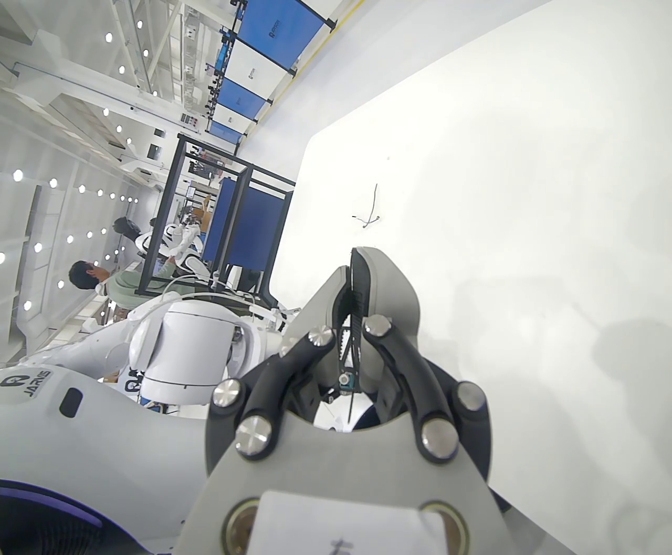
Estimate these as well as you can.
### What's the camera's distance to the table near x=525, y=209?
28.5 centimetres

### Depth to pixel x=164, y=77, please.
473.2 centimetres

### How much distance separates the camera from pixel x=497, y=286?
29.2 centimetres

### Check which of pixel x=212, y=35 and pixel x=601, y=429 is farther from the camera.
pixel x=212, y=35

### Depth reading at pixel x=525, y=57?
31.6 centimetres

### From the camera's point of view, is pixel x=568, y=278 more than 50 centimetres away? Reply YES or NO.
NO

